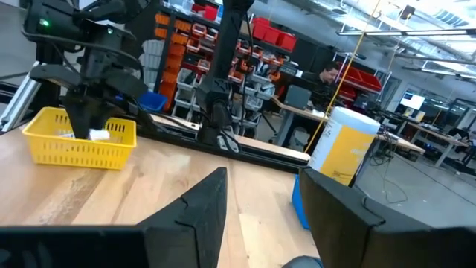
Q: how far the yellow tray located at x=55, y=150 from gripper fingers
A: 38 centimeters
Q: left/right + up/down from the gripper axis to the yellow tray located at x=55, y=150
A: left 29 centimeters / down 9 centimeters
